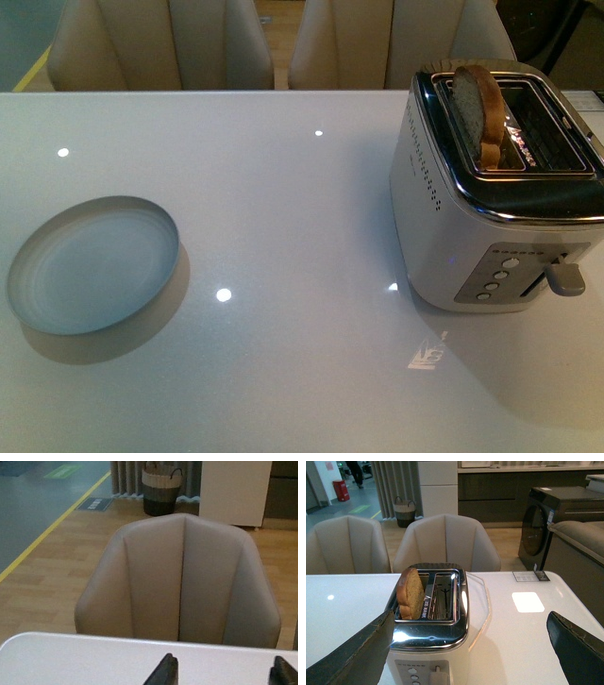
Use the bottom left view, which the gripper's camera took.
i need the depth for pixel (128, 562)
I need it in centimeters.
86.2
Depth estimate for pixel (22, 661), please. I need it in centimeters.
69.3
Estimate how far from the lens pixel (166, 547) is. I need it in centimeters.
85.6
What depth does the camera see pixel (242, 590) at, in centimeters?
80.6
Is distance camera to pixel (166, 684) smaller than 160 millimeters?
yes
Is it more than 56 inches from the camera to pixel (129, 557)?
no
